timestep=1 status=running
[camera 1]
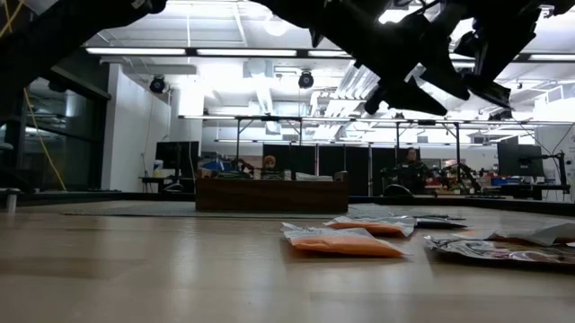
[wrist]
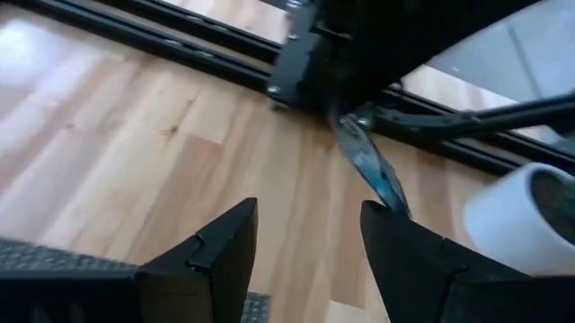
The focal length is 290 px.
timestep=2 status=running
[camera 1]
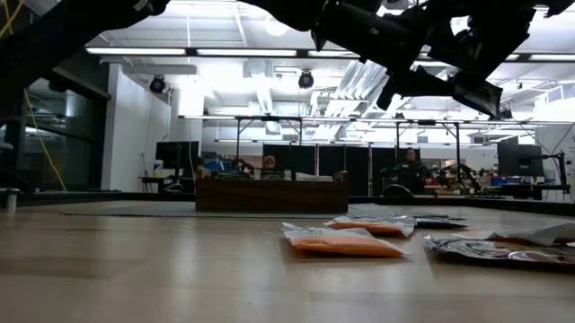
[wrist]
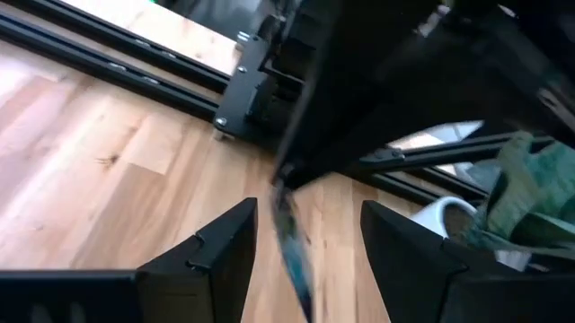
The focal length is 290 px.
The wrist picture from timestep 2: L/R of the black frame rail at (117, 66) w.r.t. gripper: left
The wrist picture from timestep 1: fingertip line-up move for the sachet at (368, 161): right by 0.7 inches and up by 0.8 inches
